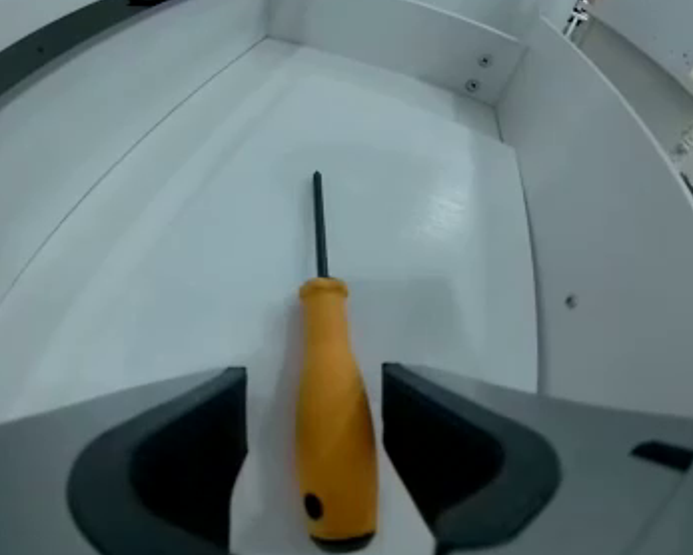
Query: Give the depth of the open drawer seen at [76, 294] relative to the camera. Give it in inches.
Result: Roughly 4.4 in.
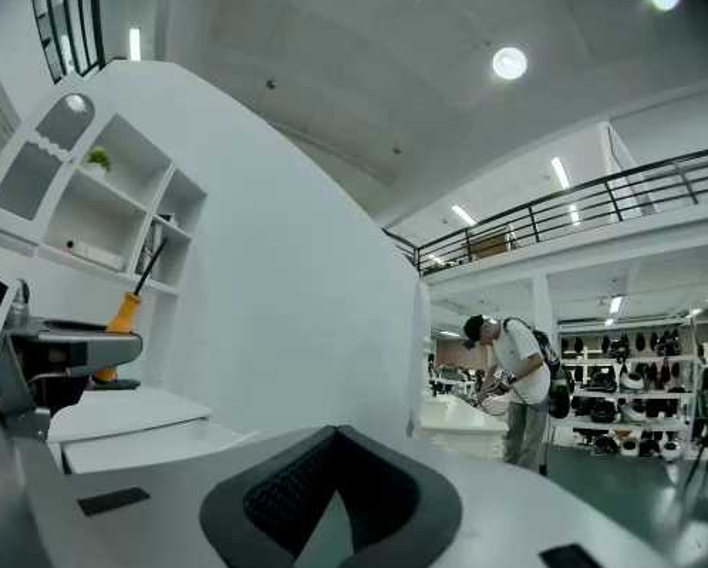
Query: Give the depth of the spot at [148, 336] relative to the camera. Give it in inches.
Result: Roughly 34.1 in.
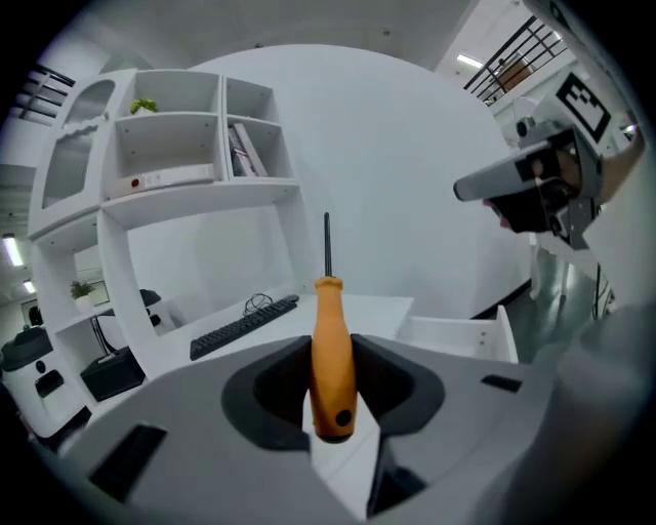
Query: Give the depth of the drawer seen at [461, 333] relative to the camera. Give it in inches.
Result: Roughly 12.3 in.
